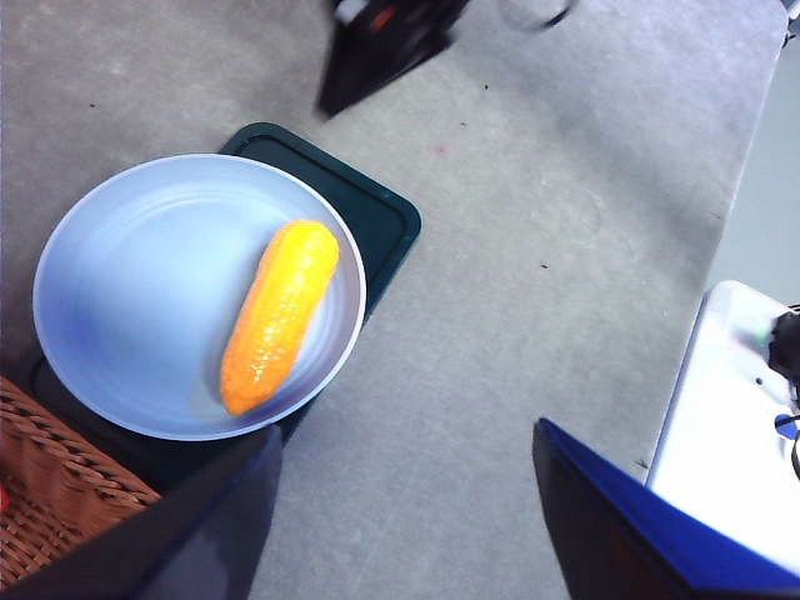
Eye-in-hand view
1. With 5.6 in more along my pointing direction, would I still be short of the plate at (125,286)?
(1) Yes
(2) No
1
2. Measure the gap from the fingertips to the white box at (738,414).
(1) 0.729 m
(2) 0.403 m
2
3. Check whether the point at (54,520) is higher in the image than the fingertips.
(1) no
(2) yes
1
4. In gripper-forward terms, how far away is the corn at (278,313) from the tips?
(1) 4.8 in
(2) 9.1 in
2
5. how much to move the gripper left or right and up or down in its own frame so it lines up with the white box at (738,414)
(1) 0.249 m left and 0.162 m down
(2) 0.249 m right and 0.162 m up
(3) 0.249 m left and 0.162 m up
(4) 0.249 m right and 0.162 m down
4
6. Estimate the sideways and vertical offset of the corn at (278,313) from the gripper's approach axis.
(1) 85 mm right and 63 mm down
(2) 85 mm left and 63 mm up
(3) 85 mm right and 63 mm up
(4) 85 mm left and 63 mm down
4
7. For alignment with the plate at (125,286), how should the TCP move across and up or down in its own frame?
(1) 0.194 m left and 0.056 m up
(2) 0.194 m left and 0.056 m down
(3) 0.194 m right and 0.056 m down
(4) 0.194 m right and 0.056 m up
2
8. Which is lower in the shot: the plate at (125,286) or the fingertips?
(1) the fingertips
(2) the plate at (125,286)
1
